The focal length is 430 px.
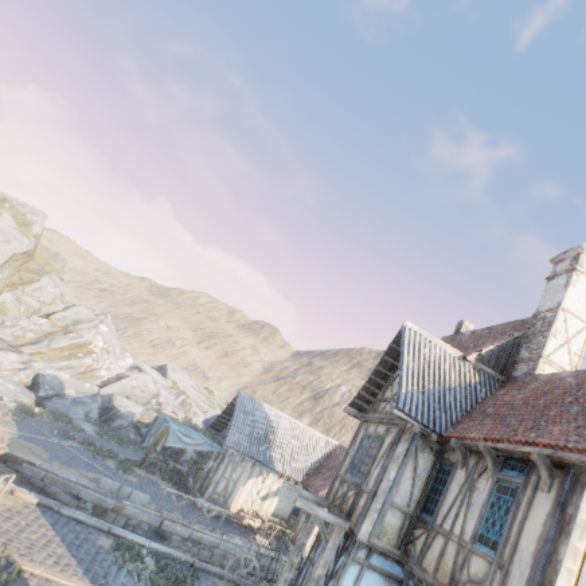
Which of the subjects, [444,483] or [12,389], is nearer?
[444,483]

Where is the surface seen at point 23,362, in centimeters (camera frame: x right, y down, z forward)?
(-1791, 499, 3112)

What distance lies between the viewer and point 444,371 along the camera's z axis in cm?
1203

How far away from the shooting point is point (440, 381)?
454 inches

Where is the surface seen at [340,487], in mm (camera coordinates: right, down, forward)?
(1480, 5952, 12383)

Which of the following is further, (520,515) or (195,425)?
(195,425)

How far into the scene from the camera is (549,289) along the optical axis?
1349 centimetres

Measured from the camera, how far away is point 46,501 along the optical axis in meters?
14.0

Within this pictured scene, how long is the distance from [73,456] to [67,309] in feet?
61.9

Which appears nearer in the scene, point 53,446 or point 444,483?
point 444,483

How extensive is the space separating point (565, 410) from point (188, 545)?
54.9ft

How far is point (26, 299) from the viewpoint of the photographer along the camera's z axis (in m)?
36.4

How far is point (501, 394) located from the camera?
11460 millimetres

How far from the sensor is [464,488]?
8478 mm

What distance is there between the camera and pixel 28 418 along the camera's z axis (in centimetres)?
2440

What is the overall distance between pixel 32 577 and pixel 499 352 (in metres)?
13.9

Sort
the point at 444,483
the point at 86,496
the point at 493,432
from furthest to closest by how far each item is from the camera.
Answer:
the point at 86,496, the point at 444,483, the point at 493,432

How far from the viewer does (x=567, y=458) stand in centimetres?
593

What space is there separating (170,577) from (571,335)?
46.5ft

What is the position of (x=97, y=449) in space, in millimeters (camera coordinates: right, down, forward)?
(-10609, 8819, 24327)

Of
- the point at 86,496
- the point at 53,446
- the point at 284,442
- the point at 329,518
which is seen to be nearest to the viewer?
the point at 329,518

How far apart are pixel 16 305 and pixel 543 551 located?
3858 cm

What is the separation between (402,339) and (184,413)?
3192cm
